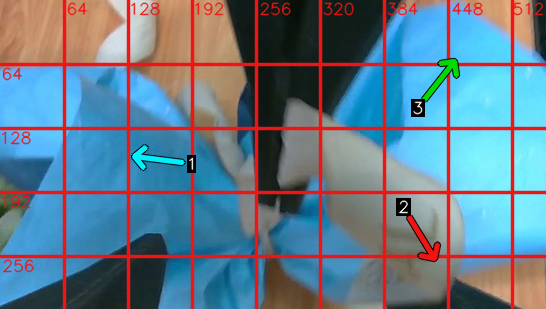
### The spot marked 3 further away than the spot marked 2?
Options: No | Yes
Yes

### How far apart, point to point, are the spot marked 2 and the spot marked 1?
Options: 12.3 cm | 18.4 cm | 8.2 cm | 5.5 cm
12.3 cm

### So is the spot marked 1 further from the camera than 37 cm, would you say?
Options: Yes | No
No

